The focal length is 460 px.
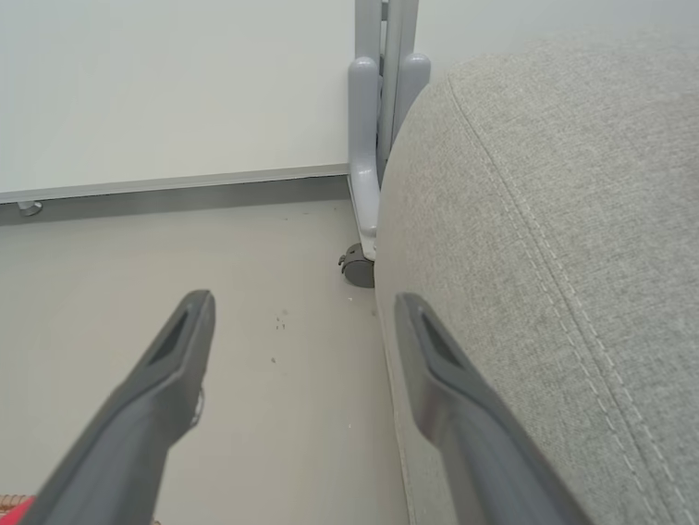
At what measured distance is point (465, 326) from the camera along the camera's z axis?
0.231 meters

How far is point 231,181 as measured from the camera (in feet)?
2.335

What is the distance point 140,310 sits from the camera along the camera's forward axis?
60.3 cm

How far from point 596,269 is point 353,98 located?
0.507m

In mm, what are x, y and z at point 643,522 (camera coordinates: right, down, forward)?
(86, 76, 142)

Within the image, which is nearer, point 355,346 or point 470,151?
point 470,151

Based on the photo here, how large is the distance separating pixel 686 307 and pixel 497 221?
0.088 meters

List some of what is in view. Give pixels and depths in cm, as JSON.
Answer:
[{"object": "floor", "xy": [65, 305], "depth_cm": 60.9}]

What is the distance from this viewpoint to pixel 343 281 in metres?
0.643

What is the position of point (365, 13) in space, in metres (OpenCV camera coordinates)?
(0.019, -0.312, 0.575)

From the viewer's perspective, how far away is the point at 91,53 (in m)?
0.553

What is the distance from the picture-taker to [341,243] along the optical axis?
0.699 m

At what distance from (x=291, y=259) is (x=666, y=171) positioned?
20.09 inches

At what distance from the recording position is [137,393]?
0.076 meters

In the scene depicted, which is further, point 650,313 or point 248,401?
point 248,401

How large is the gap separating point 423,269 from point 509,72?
14.6 centimetres

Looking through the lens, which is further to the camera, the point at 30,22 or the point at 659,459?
the point at 30,22

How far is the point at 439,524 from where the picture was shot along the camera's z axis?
24.9cm
